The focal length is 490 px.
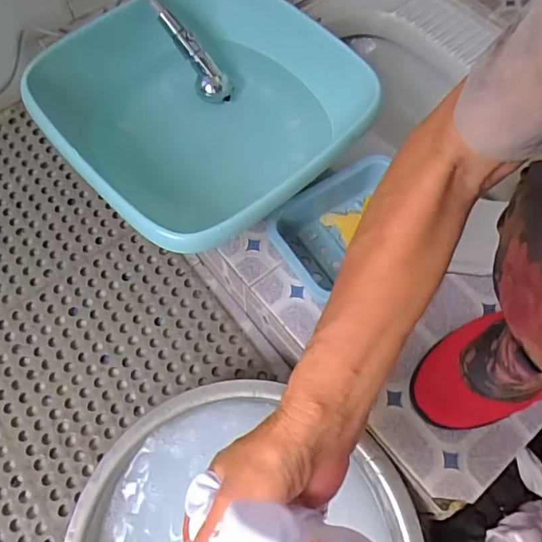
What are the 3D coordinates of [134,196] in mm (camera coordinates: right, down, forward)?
(-178, -97, 634)

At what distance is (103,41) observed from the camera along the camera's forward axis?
1.824 feet

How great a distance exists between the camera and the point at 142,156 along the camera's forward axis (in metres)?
0.628

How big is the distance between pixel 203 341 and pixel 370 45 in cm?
52.3

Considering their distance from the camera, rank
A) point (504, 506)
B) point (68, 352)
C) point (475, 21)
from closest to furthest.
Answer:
point (504, 506)
point (68, 352)
point (475, 21)

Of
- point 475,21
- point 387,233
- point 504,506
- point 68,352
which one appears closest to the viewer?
point 387,233

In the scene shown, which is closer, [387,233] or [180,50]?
[387,233]

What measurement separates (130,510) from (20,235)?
0.389 metres

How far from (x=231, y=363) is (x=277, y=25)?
1.357ft

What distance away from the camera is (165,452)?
1.629ft

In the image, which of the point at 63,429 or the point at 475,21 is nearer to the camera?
the point at 63,429

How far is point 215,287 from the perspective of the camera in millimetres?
659

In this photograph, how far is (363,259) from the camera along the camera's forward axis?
34.7 cm

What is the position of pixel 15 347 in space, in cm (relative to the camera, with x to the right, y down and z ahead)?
(-31.8, 9.5, 61.1)

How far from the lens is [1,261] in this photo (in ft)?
2.127

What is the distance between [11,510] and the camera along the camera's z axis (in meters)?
0.544

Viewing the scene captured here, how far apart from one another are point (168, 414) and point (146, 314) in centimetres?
16.9

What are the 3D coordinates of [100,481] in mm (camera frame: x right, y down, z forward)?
(-164, 202, 479)

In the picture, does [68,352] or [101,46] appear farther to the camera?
[68,352]

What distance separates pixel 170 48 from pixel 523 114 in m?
0.453

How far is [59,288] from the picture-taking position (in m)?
0.643

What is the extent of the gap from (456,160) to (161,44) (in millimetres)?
412

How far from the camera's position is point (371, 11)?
2.462ft
